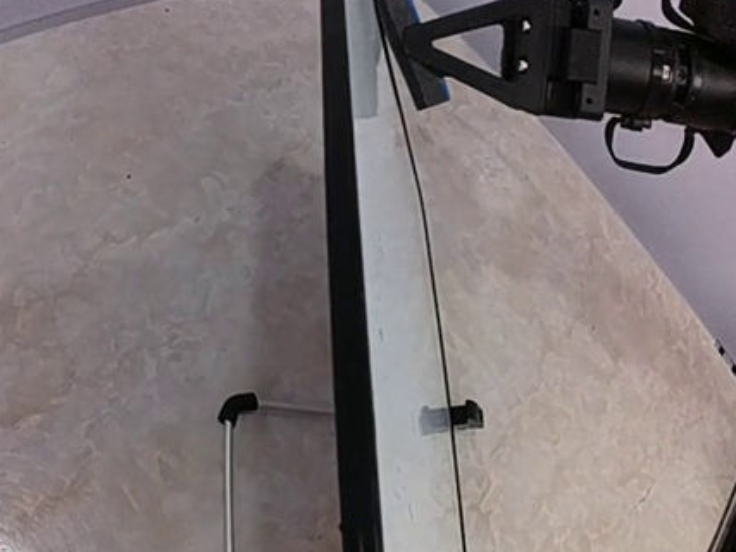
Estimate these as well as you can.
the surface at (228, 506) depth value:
31.5 centimetres
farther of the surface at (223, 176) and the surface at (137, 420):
the surface at (223, 176)
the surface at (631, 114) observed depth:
30.4 centimetres
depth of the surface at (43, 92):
39.2 centimetres
